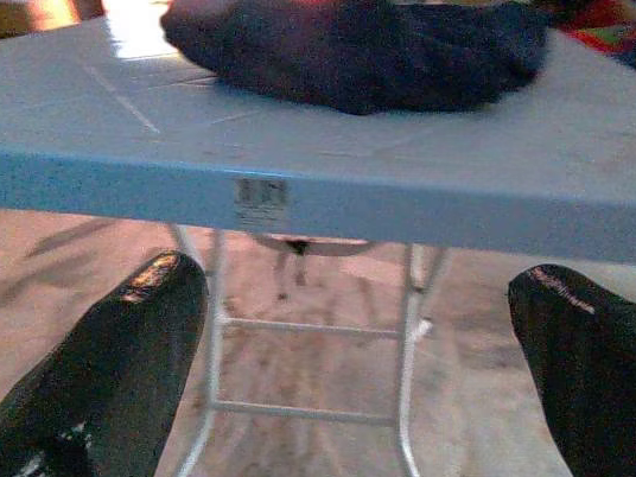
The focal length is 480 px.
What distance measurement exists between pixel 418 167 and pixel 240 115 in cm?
13.5

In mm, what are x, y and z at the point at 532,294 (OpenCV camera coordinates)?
(41, 11, 93)

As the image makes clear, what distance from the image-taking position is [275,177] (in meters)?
0.252

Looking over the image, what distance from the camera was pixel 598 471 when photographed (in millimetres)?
73

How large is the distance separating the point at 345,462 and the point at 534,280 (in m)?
0.875

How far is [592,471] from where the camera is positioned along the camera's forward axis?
7.4 cm

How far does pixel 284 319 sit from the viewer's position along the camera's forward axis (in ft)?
3.893

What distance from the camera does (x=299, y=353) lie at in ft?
3.572

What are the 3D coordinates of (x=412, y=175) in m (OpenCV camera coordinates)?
(0.049, -0.033, 0.252)

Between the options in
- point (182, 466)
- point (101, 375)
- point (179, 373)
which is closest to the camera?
point (101, 375)

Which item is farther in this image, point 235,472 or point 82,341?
point 235,472

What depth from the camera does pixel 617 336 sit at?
0.070 metres

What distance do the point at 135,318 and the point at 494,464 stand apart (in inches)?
37.51

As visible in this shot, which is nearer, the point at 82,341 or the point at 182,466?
the point at 82,341

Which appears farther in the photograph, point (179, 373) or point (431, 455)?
point (431, 455)

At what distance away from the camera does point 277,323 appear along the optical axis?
1.088m

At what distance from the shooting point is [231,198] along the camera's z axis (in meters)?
0.261

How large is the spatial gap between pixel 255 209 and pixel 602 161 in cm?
19.9

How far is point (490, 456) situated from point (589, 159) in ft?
2.506

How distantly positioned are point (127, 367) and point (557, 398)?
0.233 feet

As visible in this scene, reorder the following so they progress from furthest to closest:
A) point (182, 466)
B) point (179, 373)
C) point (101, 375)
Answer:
1. point (182, 466)
2. point (179, 373)
3. point (101, 375)

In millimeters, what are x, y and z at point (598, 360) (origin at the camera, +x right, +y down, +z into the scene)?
(43, 19, 73)

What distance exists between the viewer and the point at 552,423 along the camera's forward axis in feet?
0.284
